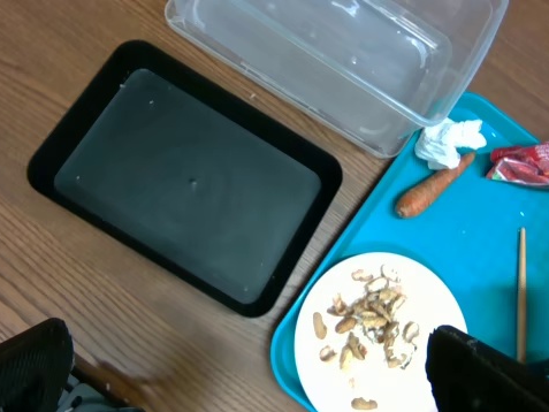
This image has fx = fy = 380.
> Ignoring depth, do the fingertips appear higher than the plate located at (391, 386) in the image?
yes
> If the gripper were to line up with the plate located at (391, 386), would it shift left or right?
right
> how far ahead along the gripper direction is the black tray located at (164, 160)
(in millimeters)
~310 millimeters
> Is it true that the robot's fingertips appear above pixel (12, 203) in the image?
no
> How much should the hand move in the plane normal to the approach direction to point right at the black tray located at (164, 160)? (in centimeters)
left: 9.2 centimeters / down: 5.8 centimeters
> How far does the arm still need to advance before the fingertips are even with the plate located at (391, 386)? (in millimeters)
~193 millimeters
